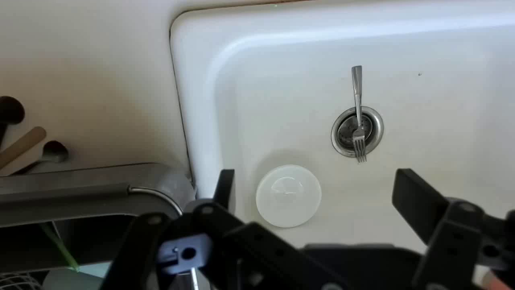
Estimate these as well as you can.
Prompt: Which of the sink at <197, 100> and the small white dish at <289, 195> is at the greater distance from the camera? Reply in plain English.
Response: Between the sink at <197, 100> and the small white dish at <289, 195>, the object deeper in the scene is the small white dish.

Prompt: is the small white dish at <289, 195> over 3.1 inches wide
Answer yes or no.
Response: yes

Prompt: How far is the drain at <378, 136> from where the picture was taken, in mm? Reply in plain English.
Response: The distance between the lens and the drain at <378, 136> is 638 millimetres.

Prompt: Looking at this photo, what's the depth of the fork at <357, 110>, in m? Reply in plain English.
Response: The fork at <357, 110> lies at roughly 0.613 metres from the camera.

